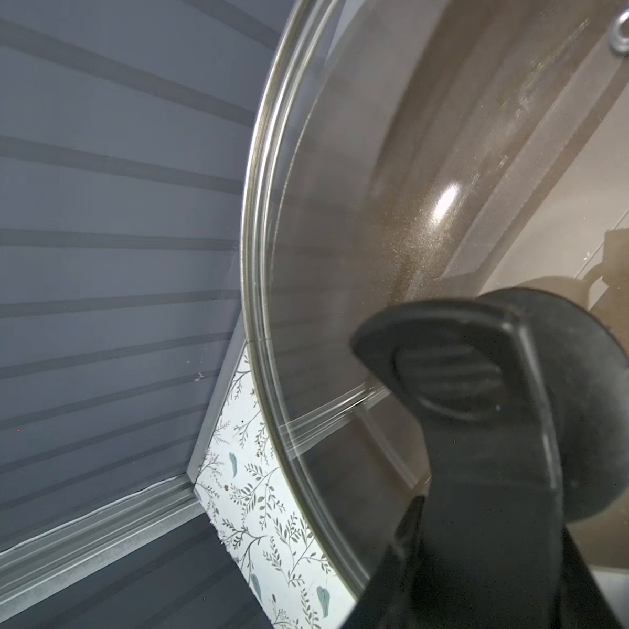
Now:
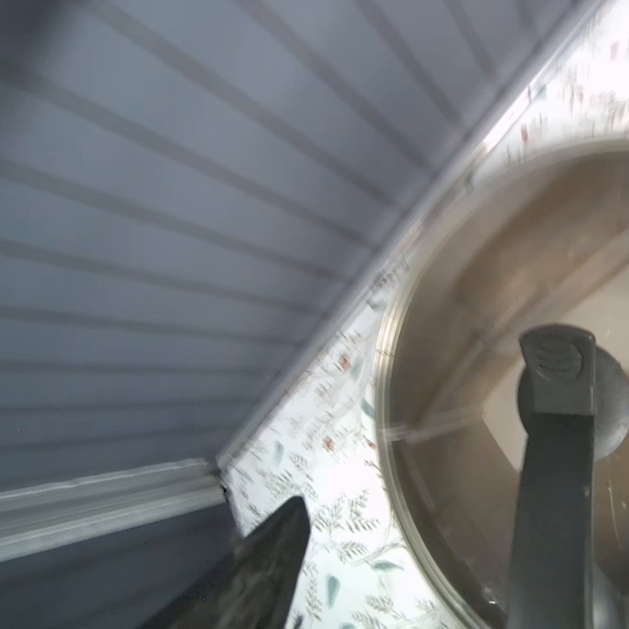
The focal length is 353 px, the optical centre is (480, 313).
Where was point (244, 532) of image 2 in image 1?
[228, 548]
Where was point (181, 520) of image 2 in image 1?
[165, 542]
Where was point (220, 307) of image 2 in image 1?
[68, 324]
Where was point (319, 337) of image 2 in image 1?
[239, 323]
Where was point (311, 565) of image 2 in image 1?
[296, 575]
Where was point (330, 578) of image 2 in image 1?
[319, 588]
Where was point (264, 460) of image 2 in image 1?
[222, 472]
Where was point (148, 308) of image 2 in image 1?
out of view
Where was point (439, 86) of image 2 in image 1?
out of view
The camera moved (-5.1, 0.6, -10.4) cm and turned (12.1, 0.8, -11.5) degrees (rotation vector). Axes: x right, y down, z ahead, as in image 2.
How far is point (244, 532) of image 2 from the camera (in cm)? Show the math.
Match in image 1: (228, 548)
Lens distortion: small, but non-square pixels can throw off triangulation
Depth by eye: about 46.2 cm
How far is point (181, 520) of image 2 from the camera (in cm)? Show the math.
Match in image 1: (165, 542)
Lens distortion: small, but non-square pixels can throw off triangulation
Depth by eye: about 49.9 cm
